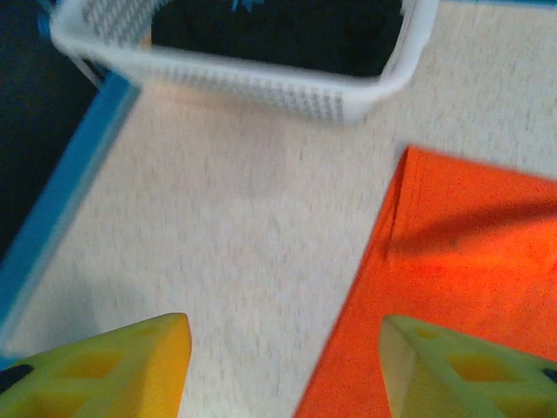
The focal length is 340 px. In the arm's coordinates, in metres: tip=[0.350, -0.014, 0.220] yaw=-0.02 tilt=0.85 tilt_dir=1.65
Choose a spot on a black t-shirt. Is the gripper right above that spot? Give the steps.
Black t-shirt: pixel (278, 26)
Where the gripper would land: (310, 338)
Error right in the image ≈ -0.024 m
Error up in the image ≈ 0.296 m
Image right, in the arm's axes = (cos(yaw), sin(yaw)) = (cos(-0.02), sin(-0.02)) = (1.000, -0.020)
Image up, in the arm's axes = (-sin(yaw), cos(yaw)) = (0.020, 1.000)
Move = error right × image right + error up × image up = -0.024 × (1.000, -0.020) + 0.296 × (0.020, 1.000) = (-0.018, 0.296) m
Target = tip + move = (0.350, -0.014) + (-0.018, 0.296) = (0.332, 0.282) m
Distance to move = √((-0.018)² + 0.296²) = 0.297 m
Lined up (within 0.02 m)? 0.297 ≥ 0.02, so no
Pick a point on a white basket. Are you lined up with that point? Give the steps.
White basket: pixel (261, 83)
Where the gripper would land: (310, 338)
Error right in the image ≈ -0.033 m
Error up in the image ≈ 0.198 m
Image right, in the arm's axes = (cos(yaw), sin(yaw)) = (cos(-0.02), sin(-0.02)) = (1.000, -0.020)
Image up, in the arm's axes = (-sin(yaw), cos(yaw)) = (0.020, 1.000)
Move = error right × image right + error up × image up = -0.033 × (1.000, -0.020) + 0.198 × (0.020, 1.000) = (-0.029, 0.199) m
Target = tip + move = (0.350, -0.014) + (-0.029, 0.199) = (0.321, 0.185) m
Distance to move = √((-0.029)² + 0.199²) = 0.201 m
Lined up (within 0.02 m)? 0.201 ≥ 0.02, so no
